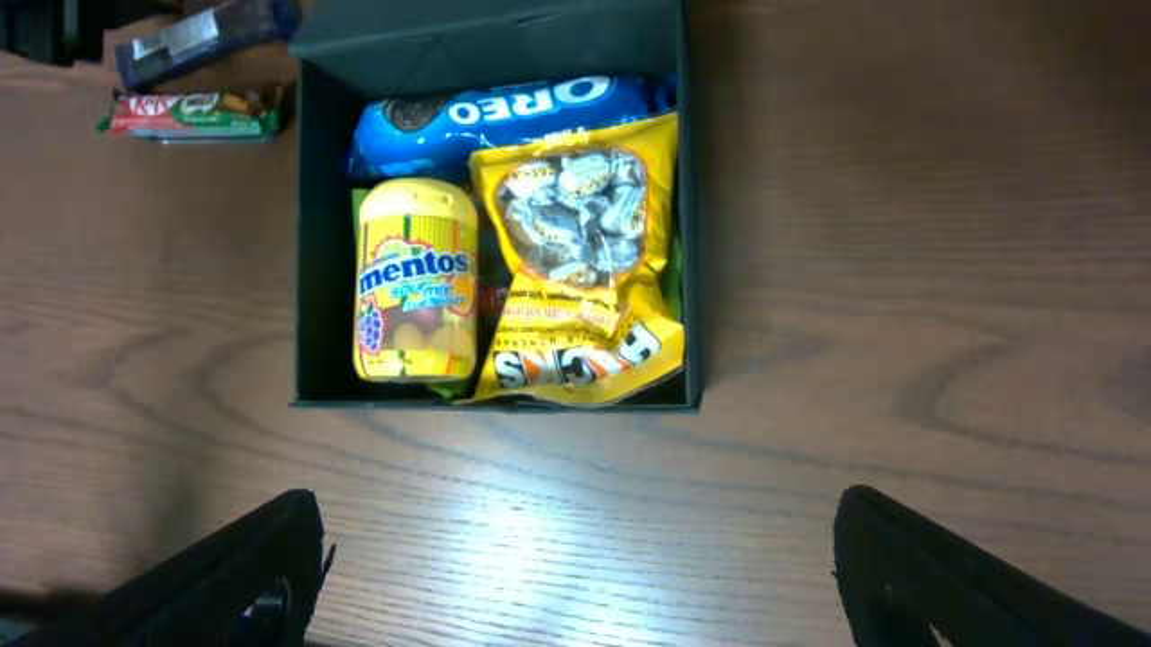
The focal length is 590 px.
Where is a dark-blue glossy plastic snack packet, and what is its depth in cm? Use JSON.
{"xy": [146, 69], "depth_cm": 39.4}
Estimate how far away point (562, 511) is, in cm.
33.3
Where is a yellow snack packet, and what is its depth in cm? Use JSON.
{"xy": [572, 187], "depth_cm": 28.0}
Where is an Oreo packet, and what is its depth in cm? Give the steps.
Location: (418, 137)
Edges: (354, 149), (654, 114)
Size in the image = √((654 − 354)² + (149 − 114)²) = 302 px
True size ≈ 16.6 cm
Distance = focal length × true size ÷ size in the image = 590 × 16.6 ÷ 302 = 32.4 cm
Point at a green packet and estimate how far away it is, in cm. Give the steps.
Location: (209, 115)
Edges: (190, 94), (193, 141)
Size in the image = √((193 − 190)² + (141 − 94)²) = 47 px
True size ≈ 3.1 cm
Distance = focal length × true size ÷ size in the image = 590 × 3.1 ÷ 47 = 38.9 cm
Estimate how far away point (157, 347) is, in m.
0.409
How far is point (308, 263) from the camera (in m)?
0.296
